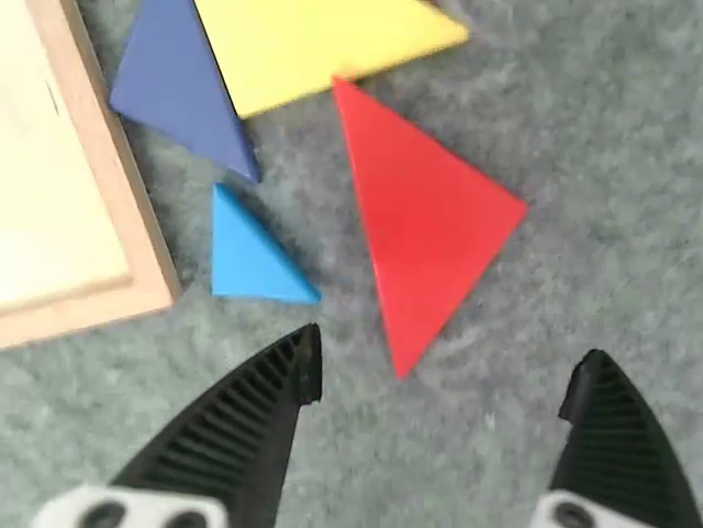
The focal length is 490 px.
(1) The spot at (456,51) vs the spot at (411,374): is the first one nearer the camera?
[1] No [2] Yes
Solution: [2] Yes
(2) how far between the spot at (199,147) and the red triangle seen at (423,231)
[1] 0.12 meters [2] 0.08 meters
Solution: [2] 0.08 meters
(3) What is the direct line distance between the spot at (456,51) and the spot at (554,328)?
[1] 0.05 meters [2] 0.10 meters [3] 0.20 meters [4] 0.02 meters
Solution: [2] 0.10 meters
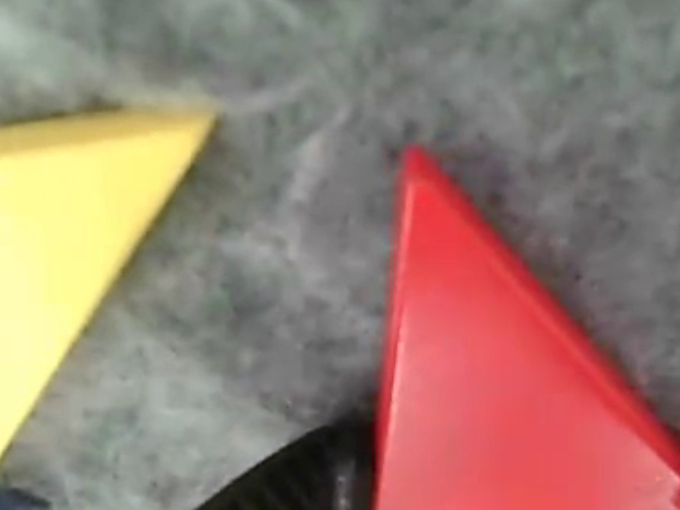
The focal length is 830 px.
(4) how far between the red triangle seen at (503,435) and the spot at (433,302)
Answer in m. Roughly is fine.
Solution: 0.02 meters.
(5) What is the direct line distance between the spot at (470,237) and the spot at (608,287)?
[1] 0.02 meters [2] 0.04 meters
Solution: [1] 0.02 meters
